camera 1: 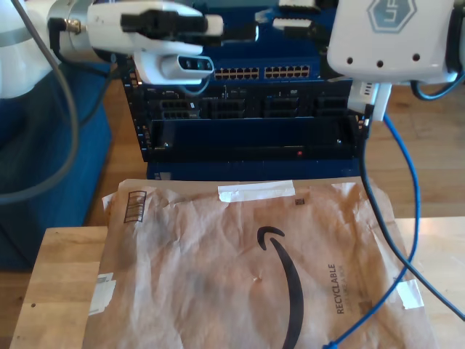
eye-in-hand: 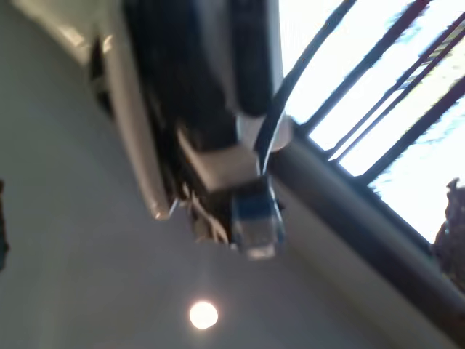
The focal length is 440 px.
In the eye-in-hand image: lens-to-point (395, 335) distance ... 2.66 meters.
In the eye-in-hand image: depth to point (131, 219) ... 2.32 meters.
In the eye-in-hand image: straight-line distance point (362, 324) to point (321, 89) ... 1.44 meters.
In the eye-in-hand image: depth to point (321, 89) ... 2.65 meters.
